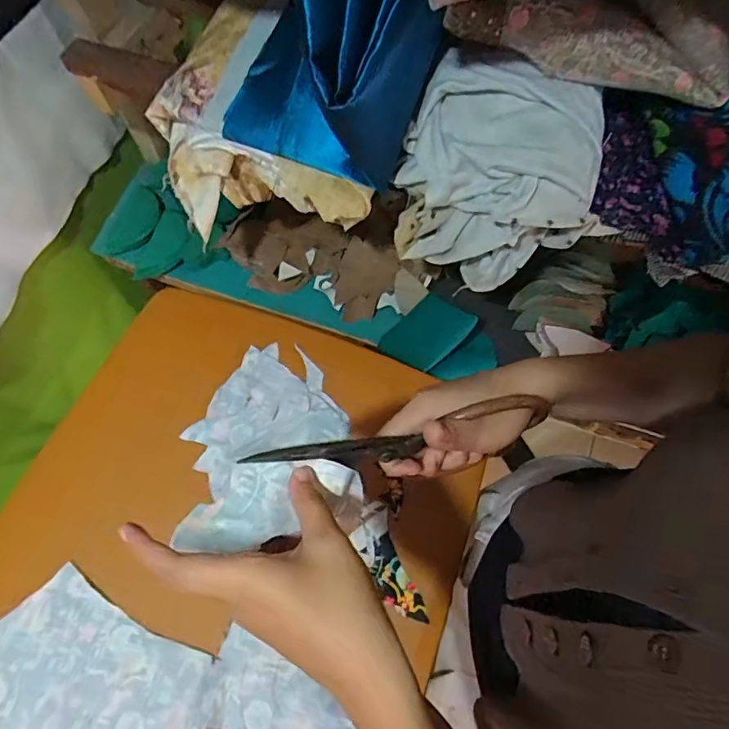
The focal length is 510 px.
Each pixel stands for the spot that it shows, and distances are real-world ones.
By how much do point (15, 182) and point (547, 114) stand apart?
2.251 feet

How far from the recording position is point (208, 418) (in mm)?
604

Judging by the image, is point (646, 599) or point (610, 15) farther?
point (610, 15)

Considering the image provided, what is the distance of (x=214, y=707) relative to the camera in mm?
479

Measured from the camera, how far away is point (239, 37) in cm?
54.2

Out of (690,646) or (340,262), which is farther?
(340,262)

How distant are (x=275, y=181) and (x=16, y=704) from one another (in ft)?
1.899

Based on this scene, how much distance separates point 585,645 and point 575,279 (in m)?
0.568

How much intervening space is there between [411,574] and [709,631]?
370mm

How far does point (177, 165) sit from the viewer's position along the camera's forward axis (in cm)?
56.4

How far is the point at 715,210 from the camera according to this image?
0.447 meters

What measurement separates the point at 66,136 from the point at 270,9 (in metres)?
0.404

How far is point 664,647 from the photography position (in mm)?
203

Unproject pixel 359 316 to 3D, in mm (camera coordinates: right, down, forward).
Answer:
(-8, -72, 775)

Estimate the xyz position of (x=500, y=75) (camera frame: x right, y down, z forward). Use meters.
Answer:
(0.122, -0.259, 0.460)

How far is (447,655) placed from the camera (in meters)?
0.498

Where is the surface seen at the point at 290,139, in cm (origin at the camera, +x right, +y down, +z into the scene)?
(-7.3, -22.2, 50.7)

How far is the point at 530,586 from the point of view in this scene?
337 millimetres

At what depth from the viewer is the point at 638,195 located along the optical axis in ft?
1.600

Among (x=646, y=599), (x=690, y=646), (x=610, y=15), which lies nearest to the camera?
(x=690, y=646)

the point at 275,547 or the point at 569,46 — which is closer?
the point at 275,547

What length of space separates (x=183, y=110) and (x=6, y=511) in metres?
0.721

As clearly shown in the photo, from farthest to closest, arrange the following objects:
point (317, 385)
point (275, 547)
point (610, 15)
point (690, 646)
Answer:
point (317, 385) → point (610, 15) → point (275, 547) → point (690, 646)
